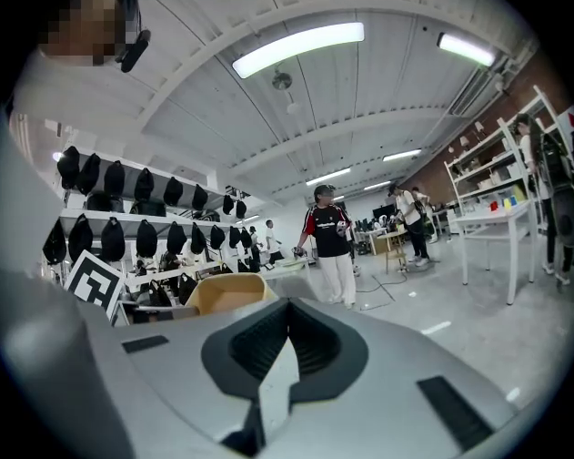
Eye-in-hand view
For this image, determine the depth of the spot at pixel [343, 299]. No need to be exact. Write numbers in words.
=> one hundred sixty-five centimetres
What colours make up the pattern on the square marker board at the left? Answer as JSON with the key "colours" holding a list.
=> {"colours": ["black", "white"]}
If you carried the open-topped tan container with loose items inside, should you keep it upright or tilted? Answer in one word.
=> Upright
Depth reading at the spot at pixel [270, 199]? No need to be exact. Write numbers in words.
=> four hundred twenty-six centimetres
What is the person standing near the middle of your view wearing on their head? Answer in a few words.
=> A dark cap
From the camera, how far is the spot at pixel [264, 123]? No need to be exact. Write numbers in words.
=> one hundred seventy-nine centimetres
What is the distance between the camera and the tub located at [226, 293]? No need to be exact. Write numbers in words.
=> twenty-four centimetres
